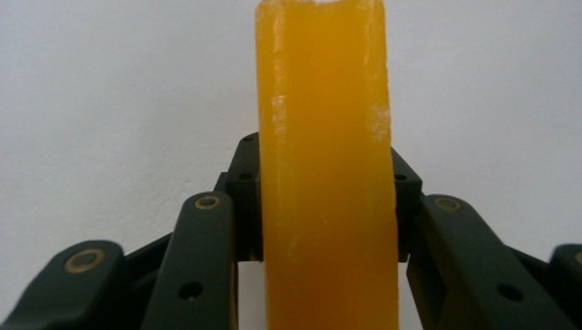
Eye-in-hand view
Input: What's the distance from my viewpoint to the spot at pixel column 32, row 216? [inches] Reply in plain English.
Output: The spot at pixel column 32, row 216 is at a depth of 5.3 in.
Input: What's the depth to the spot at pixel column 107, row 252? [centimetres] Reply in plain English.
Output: From the lens, the spot at pixel column 107, row 252 is about 6.1 cm away.
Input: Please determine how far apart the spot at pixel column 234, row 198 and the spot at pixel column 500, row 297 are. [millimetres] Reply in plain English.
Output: Going straight from the spot at pixel column 234, row 198 to the spot at pixel column 500, row 297 covers 62 mm.
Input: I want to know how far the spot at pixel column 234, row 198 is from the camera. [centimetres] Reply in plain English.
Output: The distance from the camera to the spot at pixel column 234, row 198 is 8.3 cm.
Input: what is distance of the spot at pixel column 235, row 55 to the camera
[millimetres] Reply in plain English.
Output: From the lens, the spot at pixel column 235, row 55 is about 141 mm away.
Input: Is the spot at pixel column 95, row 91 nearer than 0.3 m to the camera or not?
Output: Yep.
